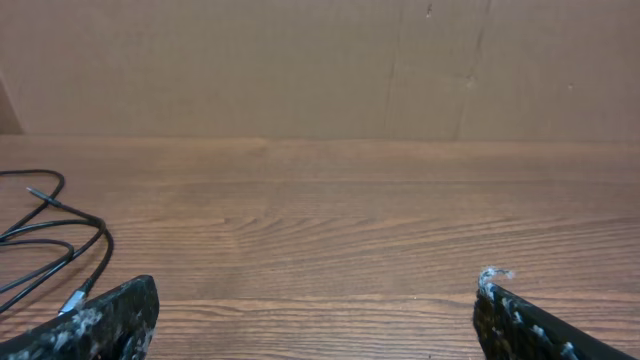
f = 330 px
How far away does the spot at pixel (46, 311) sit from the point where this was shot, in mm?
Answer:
The camera is separated from the spot at pixel (46, 311) by 276 millimeters.
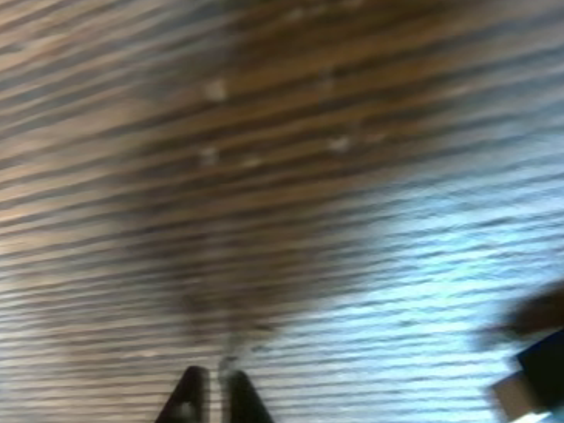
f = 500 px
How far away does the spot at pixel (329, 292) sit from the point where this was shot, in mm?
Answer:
The camera is separated from the spot at pixel (329, 292) by 91 millimeters.
